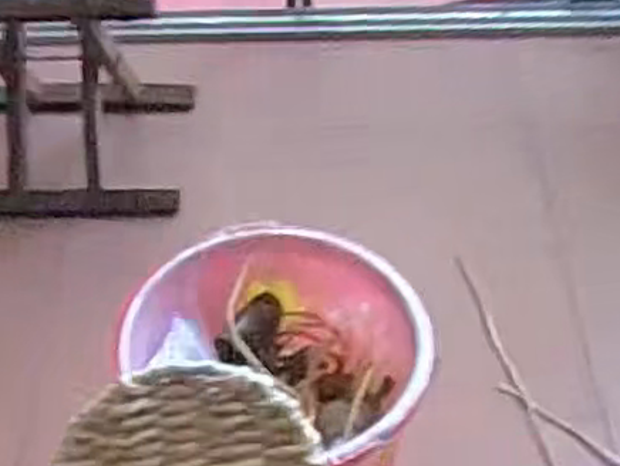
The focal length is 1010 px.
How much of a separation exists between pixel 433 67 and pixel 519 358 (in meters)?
0.538

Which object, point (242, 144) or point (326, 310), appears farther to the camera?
point (242, 144)

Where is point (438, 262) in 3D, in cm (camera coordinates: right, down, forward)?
(15.1, 3.4, 120.8)

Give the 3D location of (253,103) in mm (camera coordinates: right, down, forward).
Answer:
(-79, -183, 1417)

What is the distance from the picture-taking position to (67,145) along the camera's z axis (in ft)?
4.092

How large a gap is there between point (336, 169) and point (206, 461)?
1.058 meters

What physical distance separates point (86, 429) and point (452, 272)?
818 millimetres

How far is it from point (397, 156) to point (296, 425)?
1.066 metres

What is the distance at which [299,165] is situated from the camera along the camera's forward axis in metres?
1.446

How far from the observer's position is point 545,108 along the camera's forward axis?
1432 mm

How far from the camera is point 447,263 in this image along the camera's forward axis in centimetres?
119.7

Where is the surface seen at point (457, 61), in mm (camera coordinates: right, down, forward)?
(210, -246, 1465)

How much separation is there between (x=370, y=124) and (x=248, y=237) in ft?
2.084

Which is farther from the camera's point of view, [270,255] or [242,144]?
[242,144]

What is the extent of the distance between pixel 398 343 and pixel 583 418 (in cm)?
27.8

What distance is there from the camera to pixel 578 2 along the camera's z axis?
1.512 m

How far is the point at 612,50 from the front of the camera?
4.689 ft

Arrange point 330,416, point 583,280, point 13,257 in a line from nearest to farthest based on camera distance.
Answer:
1. point 330,416
2. point 583,280
3. point 13,257

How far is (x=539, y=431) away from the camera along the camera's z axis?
3.367ft

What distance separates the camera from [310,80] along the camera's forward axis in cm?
144.3

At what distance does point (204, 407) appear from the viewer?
0.413 meters

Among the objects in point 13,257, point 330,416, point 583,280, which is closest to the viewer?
point 330,416

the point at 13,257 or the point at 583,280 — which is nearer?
the point at 583,280
